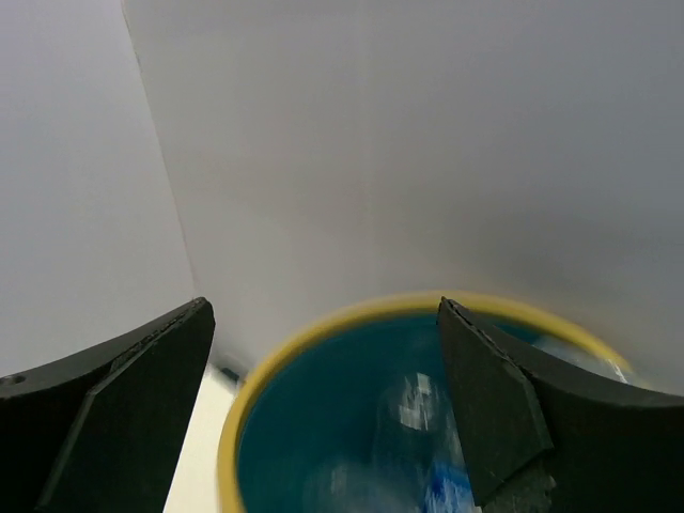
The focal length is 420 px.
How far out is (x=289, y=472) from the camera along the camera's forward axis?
0.302 m

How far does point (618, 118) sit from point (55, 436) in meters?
0.292

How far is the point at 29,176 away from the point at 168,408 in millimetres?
529

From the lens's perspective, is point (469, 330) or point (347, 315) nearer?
point (469, 330)

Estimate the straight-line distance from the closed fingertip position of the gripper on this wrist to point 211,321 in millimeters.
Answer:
42

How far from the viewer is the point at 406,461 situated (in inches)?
13.21

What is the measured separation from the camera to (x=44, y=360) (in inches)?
22.12

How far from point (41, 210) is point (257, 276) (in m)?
0.279

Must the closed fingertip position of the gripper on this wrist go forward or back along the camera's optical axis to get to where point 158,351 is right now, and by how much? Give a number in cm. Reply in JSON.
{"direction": "back", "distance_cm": 4.3}

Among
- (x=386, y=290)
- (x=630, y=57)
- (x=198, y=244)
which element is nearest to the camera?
(x=630, y=57)

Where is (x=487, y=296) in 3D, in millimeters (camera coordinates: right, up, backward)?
(118, -27, -340)

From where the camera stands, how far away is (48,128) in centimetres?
50.3

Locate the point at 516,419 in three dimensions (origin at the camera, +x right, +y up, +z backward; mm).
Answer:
(35, -31, -83)

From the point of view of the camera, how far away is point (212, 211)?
0.577 meters

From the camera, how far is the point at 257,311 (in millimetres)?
602

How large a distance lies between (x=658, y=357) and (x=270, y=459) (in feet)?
0.870

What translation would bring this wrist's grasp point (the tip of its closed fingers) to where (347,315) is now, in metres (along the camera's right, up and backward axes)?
(0.011, -0.027, -0.193)

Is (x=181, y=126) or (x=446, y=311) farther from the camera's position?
(x=181, y=126)

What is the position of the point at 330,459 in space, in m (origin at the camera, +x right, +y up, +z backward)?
(-0.010, -0.162, -0.345)

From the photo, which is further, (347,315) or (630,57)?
(347,315)

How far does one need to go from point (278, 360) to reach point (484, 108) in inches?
9.02

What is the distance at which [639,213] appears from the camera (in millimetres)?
248

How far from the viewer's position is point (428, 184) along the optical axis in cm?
33.9

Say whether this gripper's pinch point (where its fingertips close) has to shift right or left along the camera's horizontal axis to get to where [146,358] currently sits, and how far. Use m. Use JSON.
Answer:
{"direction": "left", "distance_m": 0.041}

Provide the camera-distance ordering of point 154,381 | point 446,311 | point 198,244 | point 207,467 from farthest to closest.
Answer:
point 198,244, point 207,467, point 446,311, point 154,381

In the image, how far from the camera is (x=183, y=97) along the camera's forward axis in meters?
0.520

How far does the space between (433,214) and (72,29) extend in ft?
1.601
